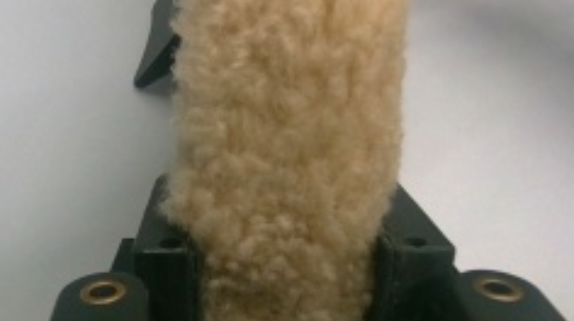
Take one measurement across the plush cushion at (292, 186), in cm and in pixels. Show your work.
Physical size: about 3.9 cm
Edge pixels: (168, 178), (391, 193)
Size in the image = sqrt((391 - 168)^2 + (193 - 178)^2) = 224 px
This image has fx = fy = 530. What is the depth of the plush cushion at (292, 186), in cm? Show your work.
Distance = focal length * physical size / size in the image = 530 * 3.9 / 224 = 9.2 cm
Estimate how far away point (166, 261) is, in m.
0.08
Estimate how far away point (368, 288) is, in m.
0.09
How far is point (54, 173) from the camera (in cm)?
17.5
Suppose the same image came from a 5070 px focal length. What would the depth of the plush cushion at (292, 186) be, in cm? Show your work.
Distance = focal length * physical size / size in the image = 5070 * 3.9 / 224 = 88.3 cm
